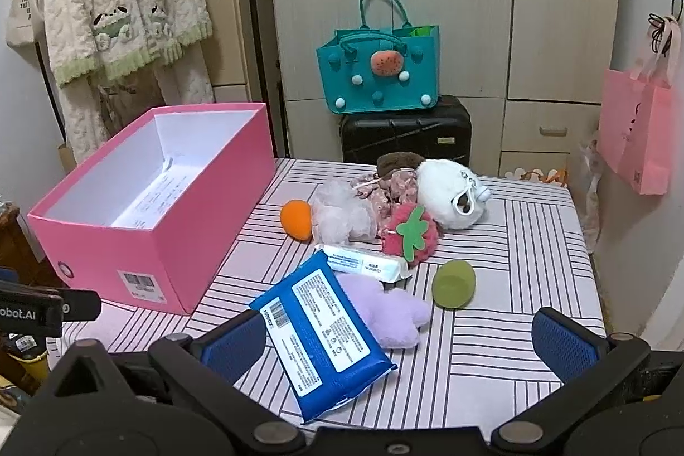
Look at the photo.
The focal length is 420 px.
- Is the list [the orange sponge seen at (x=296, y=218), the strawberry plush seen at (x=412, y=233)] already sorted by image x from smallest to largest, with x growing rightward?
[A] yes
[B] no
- [A] yes
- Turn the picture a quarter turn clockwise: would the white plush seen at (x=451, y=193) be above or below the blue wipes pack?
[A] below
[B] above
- [A] below
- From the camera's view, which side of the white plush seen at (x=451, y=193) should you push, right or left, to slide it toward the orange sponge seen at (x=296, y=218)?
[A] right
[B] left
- [A] right
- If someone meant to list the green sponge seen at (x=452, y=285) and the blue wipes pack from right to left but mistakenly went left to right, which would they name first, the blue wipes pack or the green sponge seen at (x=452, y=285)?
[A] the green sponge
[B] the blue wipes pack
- [B] the blue wipes pack
